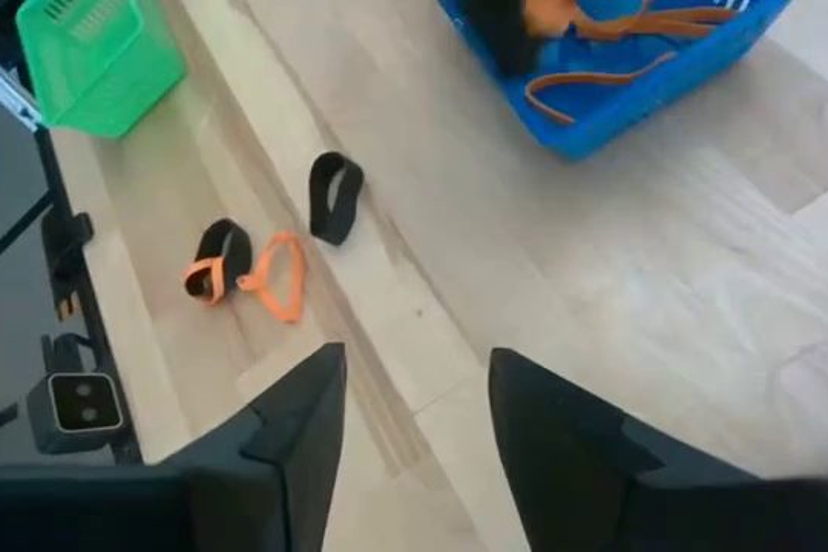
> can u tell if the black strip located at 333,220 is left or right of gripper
Left.
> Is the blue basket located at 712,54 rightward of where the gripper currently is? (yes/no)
Yes.
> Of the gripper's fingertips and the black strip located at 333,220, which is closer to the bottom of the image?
The gripper's fingertips.
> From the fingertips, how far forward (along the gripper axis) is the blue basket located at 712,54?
Approx. 113 mm.
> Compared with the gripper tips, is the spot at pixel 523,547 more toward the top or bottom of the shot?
Bottom.
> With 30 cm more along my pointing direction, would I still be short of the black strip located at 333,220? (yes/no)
No.
